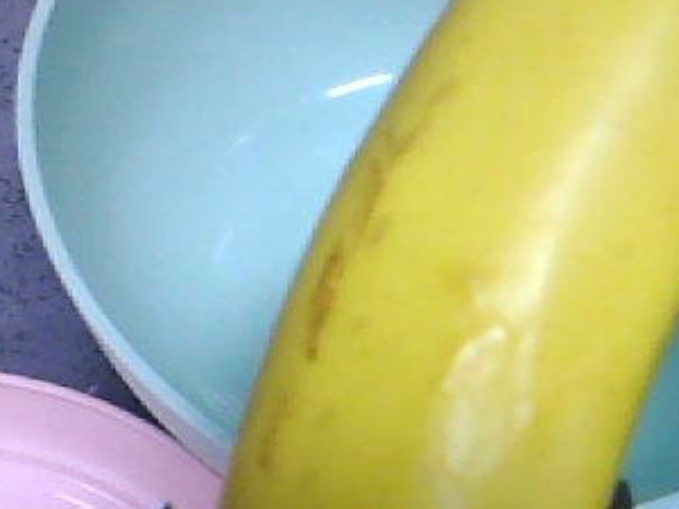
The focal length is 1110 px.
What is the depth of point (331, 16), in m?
0.334
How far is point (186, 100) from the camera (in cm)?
31.2
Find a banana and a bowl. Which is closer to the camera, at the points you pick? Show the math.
Banana: at (528, 211), depth: about 10.1 cm
Bowl: at (231, 19), depth: about 31.6 cm
Depths: 10.1 < 31.6
Closer: banana
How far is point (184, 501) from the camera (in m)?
0.276
